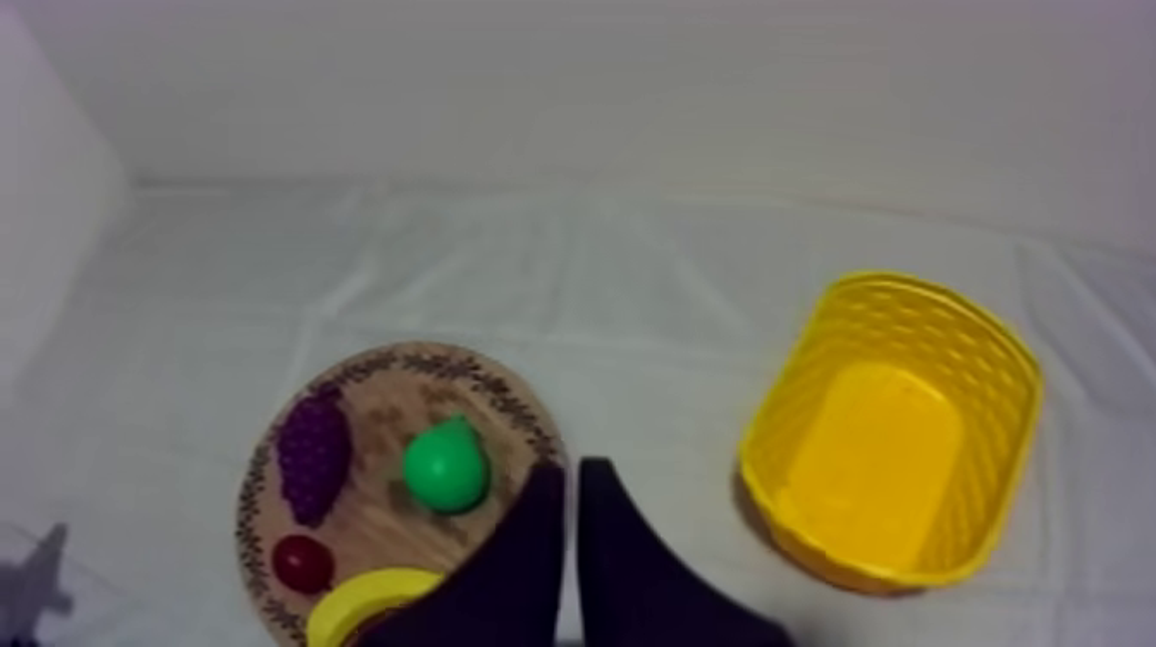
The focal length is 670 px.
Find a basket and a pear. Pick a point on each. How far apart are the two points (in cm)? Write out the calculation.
Basket: at (895, 281), depth: about 44.8 cm
Pear: at (444, 467), depth: about 47.7 cm
Gap across the image: about 35.4 cm
Depth gap = 47.7 - 44.8 = 2.9 cm
Straight-line distance = sqrt(gap across the image^2 + depth gap^2) = sqrt(35.4^2 + 2.9^2) = 35.5 cm
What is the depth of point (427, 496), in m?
0.478
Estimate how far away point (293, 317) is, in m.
0.641
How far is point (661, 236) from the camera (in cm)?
62.6
